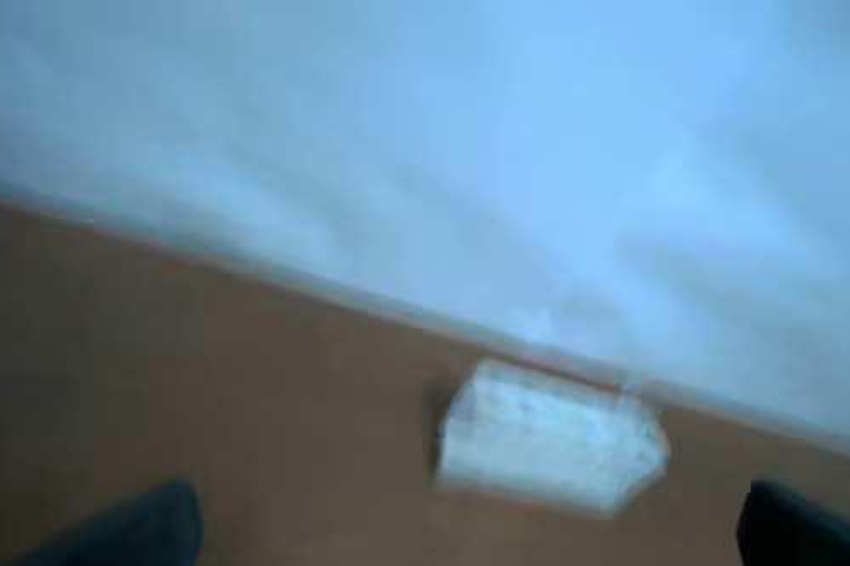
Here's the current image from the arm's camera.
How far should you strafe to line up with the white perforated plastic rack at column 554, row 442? 55 millimeters to the right
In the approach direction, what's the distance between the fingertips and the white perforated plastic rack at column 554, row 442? about 292 millimeters
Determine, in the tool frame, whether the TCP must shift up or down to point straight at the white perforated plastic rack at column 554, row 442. down
